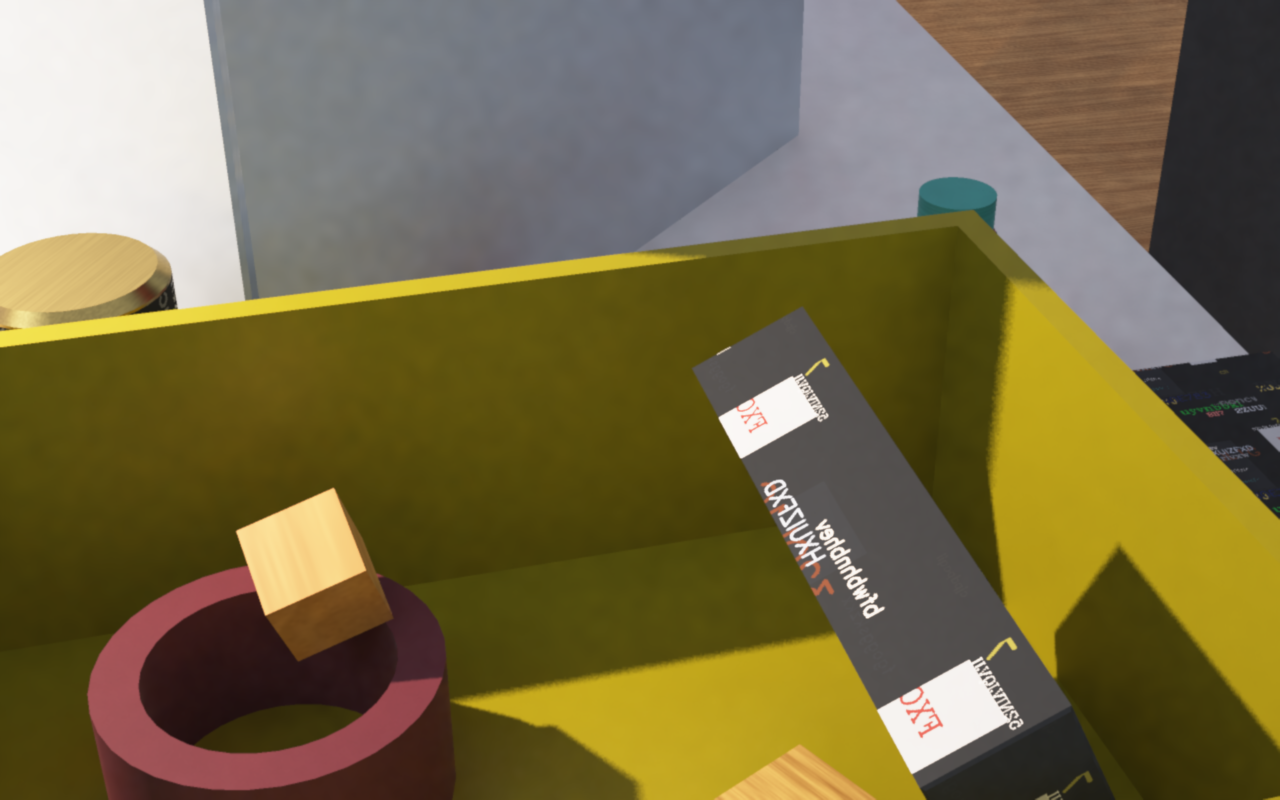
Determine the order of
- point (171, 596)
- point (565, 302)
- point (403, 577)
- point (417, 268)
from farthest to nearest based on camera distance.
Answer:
1. point (417, 268)
2. point (403, 577)
3. point (565, 302)
4. point (171, 596)

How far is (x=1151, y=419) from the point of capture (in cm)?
51.5

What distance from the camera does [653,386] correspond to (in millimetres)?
626

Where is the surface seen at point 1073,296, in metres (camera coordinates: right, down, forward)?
(0.202, -0.048, 0.833)

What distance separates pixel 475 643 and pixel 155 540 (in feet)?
0.374

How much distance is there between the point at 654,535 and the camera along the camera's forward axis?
0.659 m

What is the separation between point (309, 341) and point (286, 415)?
0.094 feet

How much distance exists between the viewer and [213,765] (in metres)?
0.494

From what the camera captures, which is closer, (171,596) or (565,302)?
(171,596)

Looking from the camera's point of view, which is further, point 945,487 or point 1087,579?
point 945,487

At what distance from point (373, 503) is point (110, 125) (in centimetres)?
16.9

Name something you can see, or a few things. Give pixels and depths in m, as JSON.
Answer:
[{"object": "box", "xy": [896, 579], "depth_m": 0.434}]

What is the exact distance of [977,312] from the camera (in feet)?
2.028

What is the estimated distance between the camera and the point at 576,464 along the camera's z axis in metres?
0.634

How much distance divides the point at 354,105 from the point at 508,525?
0.167 m

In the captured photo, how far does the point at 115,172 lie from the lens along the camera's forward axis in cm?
65.5

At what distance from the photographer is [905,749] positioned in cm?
39.7

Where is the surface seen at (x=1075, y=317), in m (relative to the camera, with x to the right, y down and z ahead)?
(0.138, -0.026, 0.567)
